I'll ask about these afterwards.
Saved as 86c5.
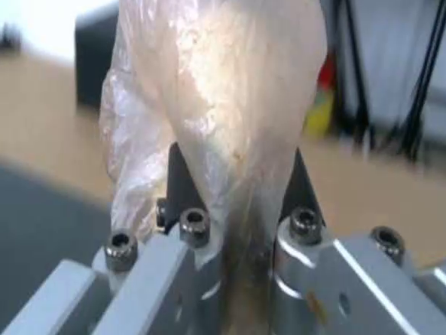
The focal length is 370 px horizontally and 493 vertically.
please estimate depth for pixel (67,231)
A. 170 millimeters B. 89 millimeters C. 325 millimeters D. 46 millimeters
C
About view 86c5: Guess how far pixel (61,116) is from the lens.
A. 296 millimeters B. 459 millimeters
B
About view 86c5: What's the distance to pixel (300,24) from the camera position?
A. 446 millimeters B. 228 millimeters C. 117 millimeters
C
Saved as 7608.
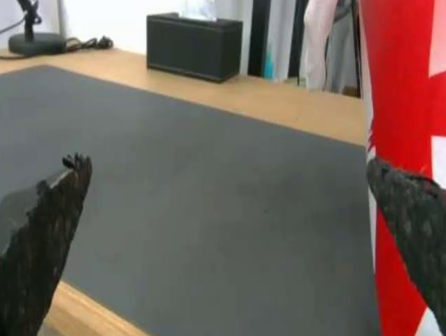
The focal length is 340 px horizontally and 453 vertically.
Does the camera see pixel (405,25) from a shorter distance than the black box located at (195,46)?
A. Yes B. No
A
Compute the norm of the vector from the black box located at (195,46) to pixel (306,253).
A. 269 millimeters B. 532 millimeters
B
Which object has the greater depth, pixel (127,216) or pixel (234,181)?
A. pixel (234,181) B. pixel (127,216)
A
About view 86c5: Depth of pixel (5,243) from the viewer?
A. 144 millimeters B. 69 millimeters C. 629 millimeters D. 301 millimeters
D
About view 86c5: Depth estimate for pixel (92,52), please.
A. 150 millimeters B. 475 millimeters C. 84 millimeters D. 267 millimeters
B
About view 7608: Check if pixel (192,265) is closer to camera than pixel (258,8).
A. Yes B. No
A
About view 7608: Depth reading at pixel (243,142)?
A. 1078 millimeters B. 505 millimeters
B
